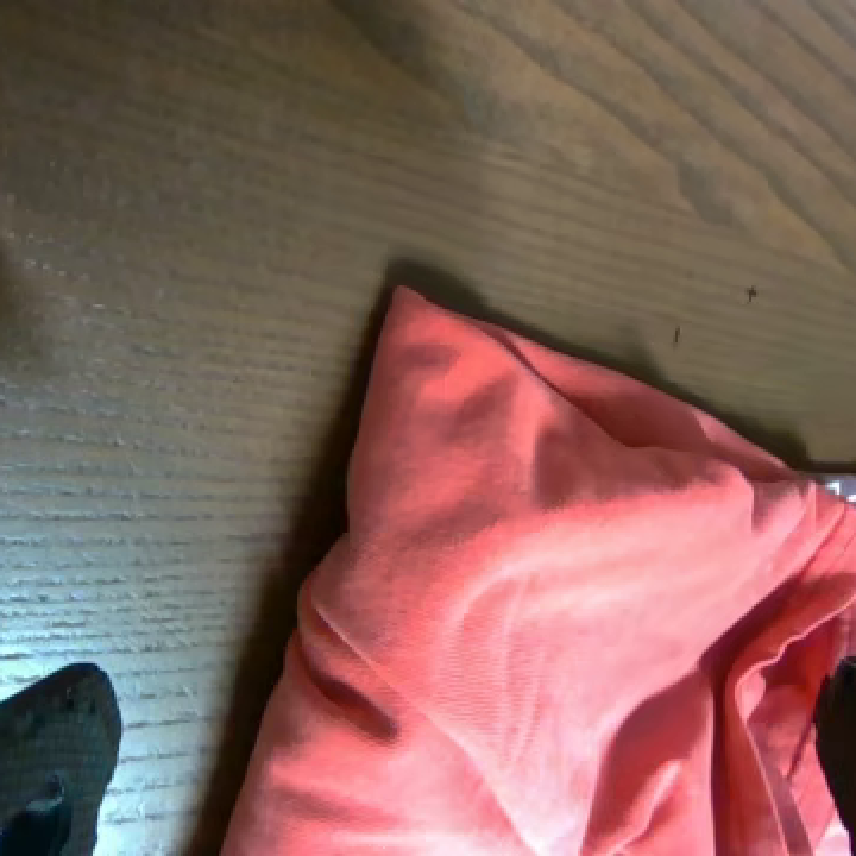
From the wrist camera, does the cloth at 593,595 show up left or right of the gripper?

right

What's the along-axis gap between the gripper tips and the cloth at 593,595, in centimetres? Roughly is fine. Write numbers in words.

nine centimetres

